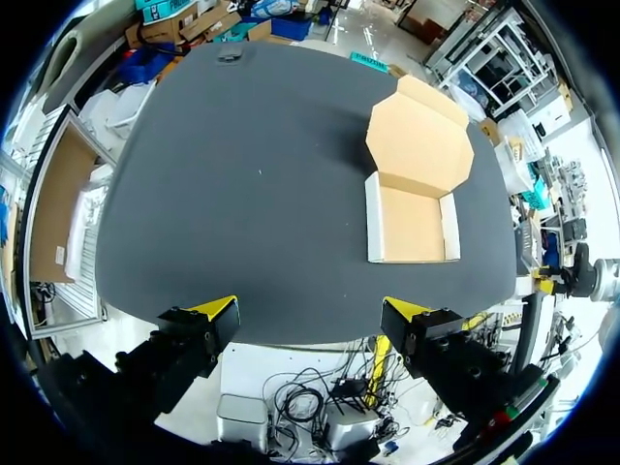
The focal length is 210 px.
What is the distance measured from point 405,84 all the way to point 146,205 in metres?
0.451

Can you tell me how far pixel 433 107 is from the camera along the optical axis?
0.262 metres

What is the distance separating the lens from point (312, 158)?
330 mm

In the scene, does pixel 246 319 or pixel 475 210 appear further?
pixel 475 210

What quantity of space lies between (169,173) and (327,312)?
0.331m

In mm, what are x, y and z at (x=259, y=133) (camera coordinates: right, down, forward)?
(-90, -162, 318)

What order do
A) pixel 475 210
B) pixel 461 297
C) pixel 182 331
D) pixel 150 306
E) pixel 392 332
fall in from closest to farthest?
pixel 182 331, pixel 392 332, pixel 150 306, pixel 461 297, pixel 475 210

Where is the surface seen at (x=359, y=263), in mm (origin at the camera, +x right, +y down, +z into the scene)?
(75, 55, 309)

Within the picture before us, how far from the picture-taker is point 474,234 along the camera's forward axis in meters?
0.400

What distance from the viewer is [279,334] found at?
259mm

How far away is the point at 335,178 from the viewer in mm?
331

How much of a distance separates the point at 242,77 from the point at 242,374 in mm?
1130

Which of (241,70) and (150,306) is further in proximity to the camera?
(241,70)

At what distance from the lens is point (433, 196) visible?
37.1 cm

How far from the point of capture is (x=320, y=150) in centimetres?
33.7

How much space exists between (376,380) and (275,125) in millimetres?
1356

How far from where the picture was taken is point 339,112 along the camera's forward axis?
0.371m

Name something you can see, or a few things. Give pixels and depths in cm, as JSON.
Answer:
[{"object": "dark tabletop", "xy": [241, 193], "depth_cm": 28.9}, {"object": "box", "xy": [413, 220], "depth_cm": 35.1}]
